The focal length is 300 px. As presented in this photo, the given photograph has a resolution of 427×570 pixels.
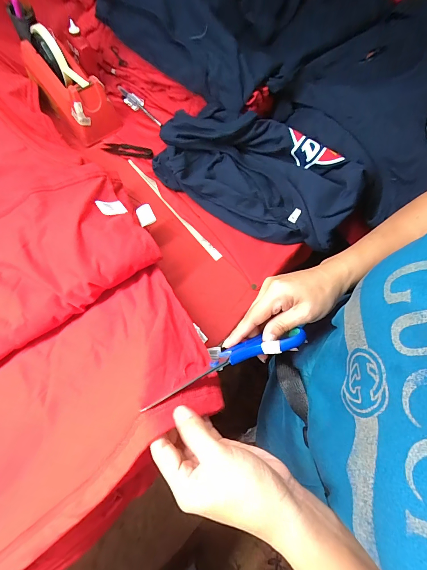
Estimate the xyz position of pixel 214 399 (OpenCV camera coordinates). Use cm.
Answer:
(0.1, 11.2, 29.1)

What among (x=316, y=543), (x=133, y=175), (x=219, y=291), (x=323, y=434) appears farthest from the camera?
(x=133, y=175)

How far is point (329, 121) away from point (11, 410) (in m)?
0.61

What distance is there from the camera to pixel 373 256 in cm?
32.4

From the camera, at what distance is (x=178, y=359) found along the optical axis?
0.997 ft

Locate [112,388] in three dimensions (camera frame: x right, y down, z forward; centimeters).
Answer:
(-10.1, 10.3, 29.4)

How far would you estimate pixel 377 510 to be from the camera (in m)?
0.18

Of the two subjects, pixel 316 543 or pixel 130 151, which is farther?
pixel 130 151

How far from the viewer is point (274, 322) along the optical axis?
12.22 inches

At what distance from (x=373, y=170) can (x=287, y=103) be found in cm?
18.9

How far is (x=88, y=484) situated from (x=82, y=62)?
1.995ft

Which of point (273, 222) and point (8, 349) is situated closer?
point (8, 349)

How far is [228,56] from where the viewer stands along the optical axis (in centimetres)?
43.9

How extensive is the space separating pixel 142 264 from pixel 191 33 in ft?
1.30

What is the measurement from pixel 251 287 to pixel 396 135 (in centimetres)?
35.0

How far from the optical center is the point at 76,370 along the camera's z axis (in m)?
0.33

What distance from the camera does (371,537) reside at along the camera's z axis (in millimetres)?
177

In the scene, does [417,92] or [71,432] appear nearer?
[71,432]

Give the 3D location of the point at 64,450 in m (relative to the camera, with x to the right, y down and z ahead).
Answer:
(-0.147, 0.163, 0.292)

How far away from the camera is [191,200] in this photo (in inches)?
18.97

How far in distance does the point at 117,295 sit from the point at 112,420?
15.5 cm

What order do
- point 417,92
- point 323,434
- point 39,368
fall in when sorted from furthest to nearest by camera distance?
point 417,92 → point 39,368 → point 323,434

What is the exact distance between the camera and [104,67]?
0.57 meters
